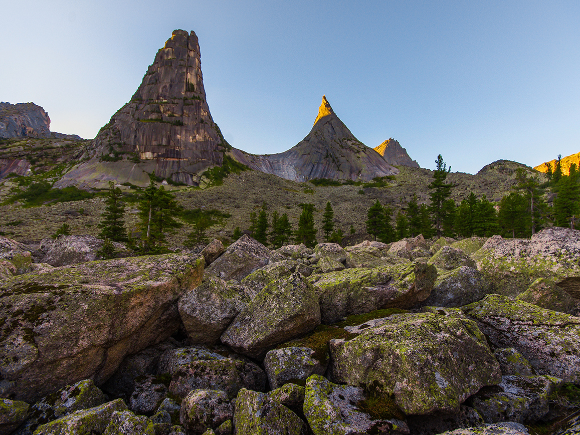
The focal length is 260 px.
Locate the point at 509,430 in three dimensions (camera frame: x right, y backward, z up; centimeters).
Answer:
(336, -394, -326)

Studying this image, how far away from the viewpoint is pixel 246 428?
4770 mm

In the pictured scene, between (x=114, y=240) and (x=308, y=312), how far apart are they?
43.5 m

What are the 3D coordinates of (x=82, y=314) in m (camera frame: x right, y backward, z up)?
(-4.94, -6.39, -2.34)

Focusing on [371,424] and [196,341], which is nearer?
[371,424]

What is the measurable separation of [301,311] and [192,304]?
321 cm

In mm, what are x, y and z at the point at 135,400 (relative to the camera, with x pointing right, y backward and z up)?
(-3684, -6360, -4369)

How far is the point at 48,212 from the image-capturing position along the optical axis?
256 feet

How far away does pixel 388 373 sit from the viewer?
5.38 metres

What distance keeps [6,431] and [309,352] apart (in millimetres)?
6083

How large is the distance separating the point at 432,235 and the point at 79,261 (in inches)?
2877

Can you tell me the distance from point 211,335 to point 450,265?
1208 centimetres

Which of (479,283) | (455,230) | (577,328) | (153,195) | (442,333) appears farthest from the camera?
(455,230)

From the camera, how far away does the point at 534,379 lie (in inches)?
224

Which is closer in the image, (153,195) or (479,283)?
(479,283)

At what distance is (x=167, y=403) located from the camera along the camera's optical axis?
20.1ft

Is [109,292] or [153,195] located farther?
[153,195]

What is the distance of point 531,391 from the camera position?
17.7 feet

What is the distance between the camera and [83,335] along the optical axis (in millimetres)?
6300

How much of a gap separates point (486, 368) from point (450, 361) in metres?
1.11

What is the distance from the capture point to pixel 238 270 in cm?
1492

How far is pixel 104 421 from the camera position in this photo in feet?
16.4

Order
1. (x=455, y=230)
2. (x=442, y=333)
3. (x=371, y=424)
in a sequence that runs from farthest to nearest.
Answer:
(x=455, y=230), (x=442, y=333), (x=371, y=424)
